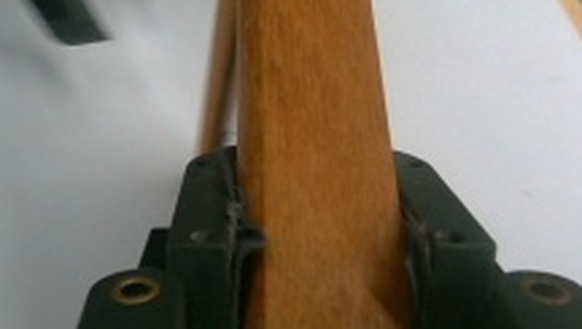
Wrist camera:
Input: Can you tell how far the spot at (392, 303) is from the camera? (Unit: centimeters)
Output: Measured from the camera, the spot at (392, 303) is 7.8 centimeters away.
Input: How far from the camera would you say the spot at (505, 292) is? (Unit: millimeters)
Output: The spot at (505, 292) sits 73 millimeters from the camera.
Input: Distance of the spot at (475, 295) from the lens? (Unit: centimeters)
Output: From the viewpoint of this photo, the spot at (475, 295) is 7.7 centimeters away.
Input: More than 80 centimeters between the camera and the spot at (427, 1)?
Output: no
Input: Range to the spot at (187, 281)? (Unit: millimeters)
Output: Seen from the camera, the spot at (187, 281) lies at a depth of 74 millimeters.
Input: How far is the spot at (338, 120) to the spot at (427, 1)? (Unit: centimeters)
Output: The Euclidean distance from the spot at (338, 120) to the spot at (427, 1) measures 31.9 centimeters.
